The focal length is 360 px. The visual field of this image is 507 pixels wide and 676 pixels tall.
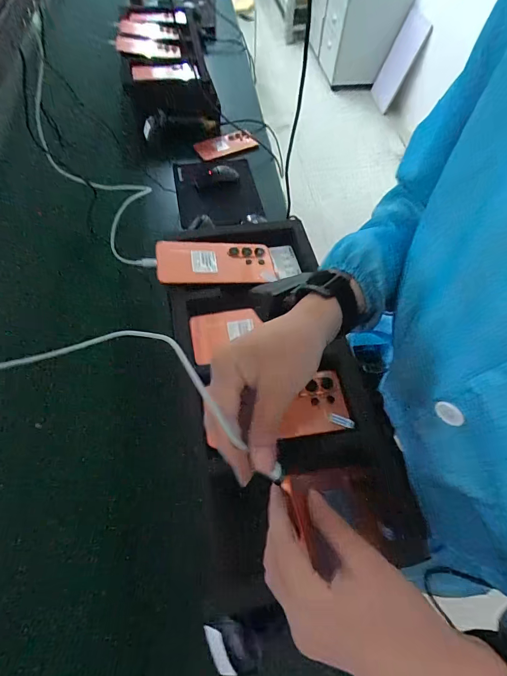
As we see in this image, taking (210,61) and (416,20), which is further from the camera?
(416,20)

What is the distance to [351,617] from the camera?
0.217m

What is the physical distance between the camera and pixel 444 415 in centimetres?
25.9

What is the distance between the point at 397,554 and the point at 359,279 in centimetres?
27.0

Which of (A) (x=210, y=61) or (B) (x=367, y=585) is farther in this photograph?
(A) (x=210, y=61)

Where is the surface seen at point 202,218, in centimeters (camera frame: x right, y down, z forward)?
(-10.3, -24.2, 73.6)

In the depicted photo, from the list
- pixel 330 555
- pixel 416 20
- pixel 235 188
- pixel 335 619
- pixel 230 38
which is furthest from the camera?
pixel 416 20

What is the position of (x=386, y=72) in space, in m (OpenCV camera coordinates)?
(0.802, -1.599, 2.187)

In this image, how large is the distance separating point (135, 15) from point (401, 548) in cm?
142.5

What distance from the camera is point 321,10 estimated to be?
2135mm

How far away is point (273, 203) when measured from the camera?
44.43 inches

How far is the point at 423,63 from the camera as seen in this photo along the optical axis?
2176 mm

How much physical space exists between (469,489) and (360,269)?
0.185 m

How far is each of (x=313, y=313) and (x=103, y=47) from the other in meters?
1.001

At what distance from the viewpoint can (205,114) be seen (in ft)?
3.092

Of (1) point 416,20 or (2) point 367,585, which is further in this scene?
(1) point 416,20

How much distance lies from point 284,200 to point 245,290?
72.7cm

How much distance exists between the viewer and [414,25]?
2.073 m

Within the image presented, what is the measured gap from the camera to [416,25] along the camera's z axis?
6.771 ft

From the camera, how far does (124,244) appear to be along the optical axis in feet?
2.946

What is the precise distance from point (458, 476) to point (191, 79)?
1023 millimetres

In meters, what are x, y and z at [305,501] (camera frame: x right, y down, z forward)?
(0.039, 0.123, 0.274)

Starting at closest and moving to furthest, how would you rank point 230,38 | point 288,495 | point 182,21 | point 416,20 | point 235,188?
point 288,495
point 235,188
point 182,21
point 230,38
point 416,20
